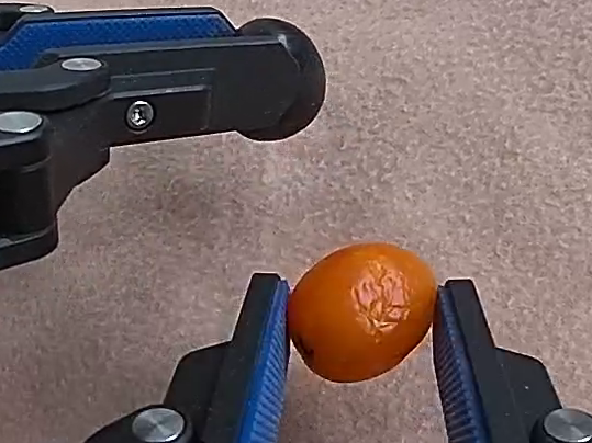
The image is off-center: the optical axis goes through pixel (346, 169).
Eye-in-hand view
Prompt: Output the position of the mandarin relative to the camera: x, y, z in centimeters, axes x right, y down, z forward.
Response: (0.2, 3.2, 11.3)

